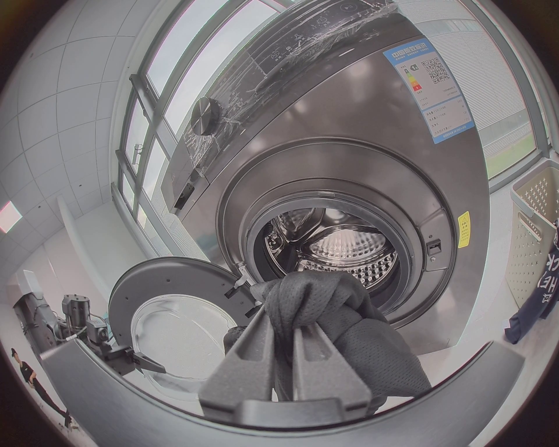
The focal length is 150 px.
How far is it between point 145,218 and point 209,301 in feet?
10.163

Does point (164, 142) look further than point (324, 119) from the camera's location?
Yes

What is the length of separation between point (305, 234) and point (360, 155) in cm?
47.0

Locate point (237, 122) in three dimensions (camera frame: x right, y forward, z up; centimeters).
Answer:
(-5.6, 17.6, 13.5)

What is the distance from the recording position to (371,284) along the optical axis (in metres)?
0.321

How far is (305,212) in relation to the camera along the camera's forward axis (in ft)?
1.815

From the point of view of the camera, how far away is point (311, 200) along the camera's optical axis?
0.201m

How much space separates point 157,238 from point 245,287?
9.330 ft

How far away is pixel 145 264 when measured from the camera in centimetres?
27.3

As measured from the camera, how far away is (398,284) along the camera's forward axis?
226 millimetres

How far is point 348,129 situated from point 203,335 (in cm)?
43.0

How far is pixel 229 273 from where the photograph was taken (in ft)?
1.160

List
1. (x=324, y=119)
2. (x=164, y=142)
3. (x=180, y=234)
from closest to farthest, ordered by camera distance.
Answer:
(x=324, y=119) → (x=164, y=142) → (x=180, y=234)

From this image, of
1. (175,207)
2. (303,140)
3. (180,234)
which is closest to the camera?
(303,140)

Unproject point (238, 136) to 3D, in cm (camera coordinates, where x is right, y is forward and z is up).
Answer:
(-5.7, 18.8, 12.1)

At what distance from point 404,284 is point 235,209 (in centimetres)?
32.6

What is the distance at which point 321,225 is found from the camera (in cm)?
54.7

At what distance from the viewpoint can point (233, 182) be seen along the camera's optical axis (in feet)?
0.787

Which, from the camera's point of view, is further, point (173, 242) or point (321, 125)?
point (173, 242)

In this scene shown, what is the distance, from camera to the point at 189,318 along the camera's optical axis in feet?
0.863

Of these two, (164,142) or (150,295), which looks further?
(164,142)

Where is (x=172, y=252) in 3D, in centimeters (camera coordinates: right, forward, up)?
(-183.9, 224.6, -49.8)

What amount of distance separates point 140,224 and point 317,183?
384.1 cm
